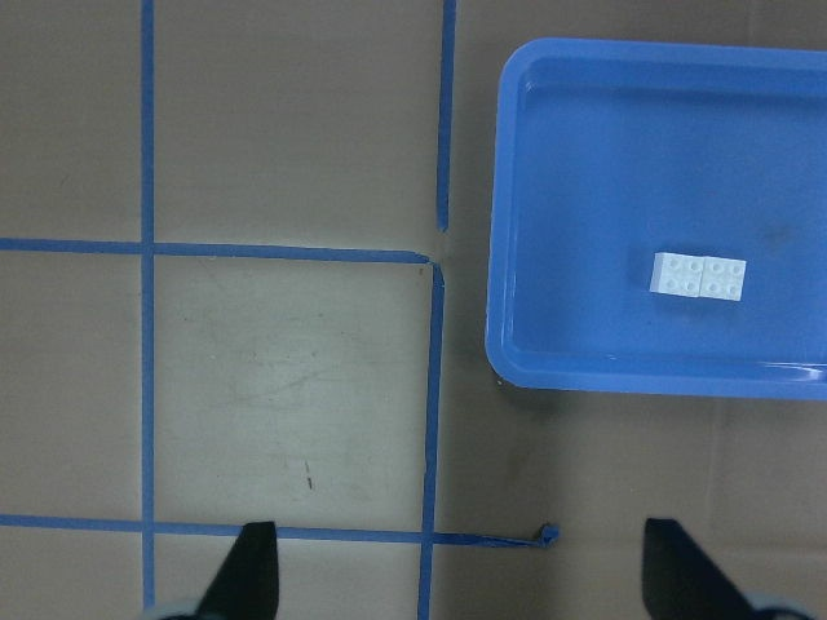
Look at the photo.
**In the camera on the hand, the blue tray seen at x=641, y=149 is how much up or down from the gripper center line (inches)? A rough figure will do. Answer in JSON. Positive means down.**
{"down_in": -6}

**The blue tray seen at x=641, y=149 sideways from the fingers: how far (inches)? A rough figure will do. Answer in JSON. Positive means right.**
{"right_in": 7}

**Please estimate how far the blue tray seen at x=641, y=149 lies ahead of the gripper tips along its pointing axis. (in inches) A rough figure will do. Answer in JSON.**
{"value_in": 13}

